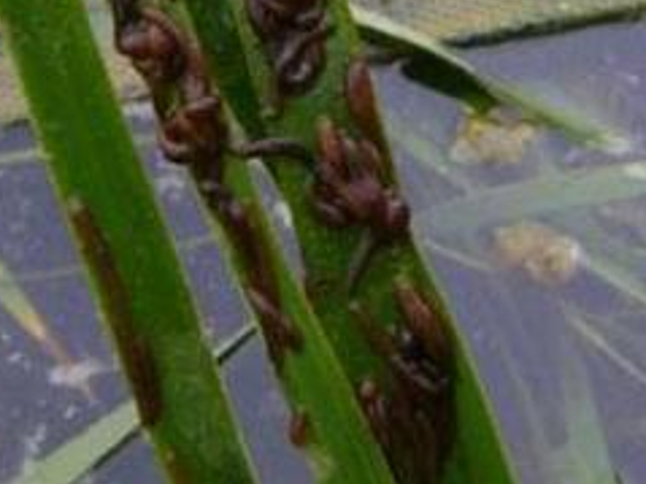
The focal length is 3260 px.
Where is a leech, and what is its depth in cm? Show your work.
Location: (120, 315)
Edge pixels: (77, 201), (155, 420)
Size in the image = sqrt((155 - 77)^2 + (420 - 201)^2) = 232 px
Real size ≈ 4.4 cm
Depth = focal length * real size / size in the image = 3260 * 4.4 / 232 = 61.8 cm
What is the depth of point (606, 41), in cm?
79.3
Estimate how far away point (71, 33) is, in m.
0.616
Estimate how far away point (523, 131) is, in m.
0.772
